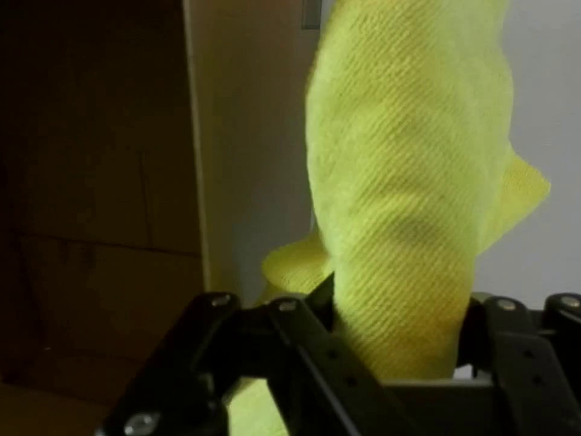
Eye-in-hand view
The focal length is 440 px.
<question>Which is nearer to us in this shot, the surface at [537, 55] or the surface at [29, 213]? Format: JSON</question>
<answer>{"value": "surface at [537, 55]"}</answer>
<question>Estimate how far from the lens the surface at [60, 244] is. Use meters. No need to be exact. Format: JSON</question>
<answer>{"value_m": 0.53}</answer>
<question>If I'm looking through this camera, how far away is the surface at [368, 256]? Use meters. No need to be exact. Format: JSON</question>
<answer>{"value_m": 0.14}</answer>
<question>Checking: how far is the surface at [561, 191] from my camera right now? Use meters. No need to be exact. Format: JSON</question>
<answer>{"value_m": 0.39}</answer>
